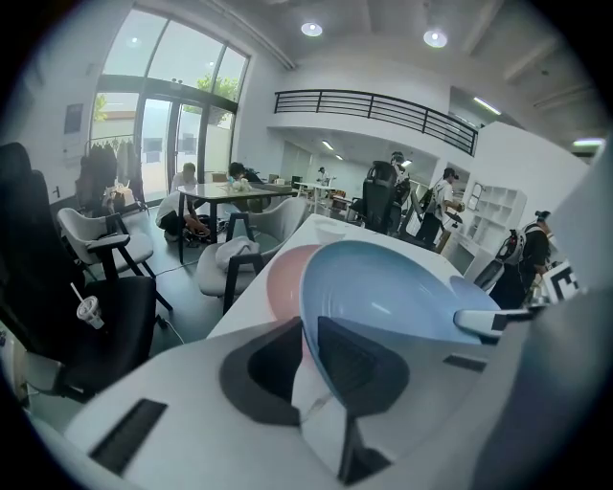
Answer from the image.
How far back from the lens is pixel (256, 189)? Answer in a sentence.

The distance from the camera to pixel (256, 189) is 112 cm.

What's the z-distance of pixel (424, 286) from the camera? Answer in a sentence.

Pixel (424, 286) sits 15 cm from the camera.

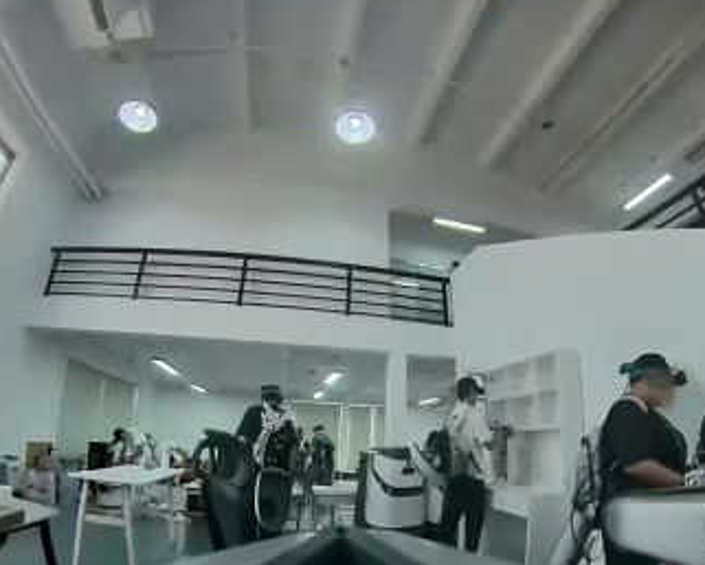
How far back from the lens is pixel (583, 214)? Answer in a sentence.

The distance from the camera to pixel (583, 214) is 654 cm.

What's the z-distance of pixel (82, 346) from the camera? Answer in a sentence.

Pixel (82, 346) sits 481 cm from the camera.

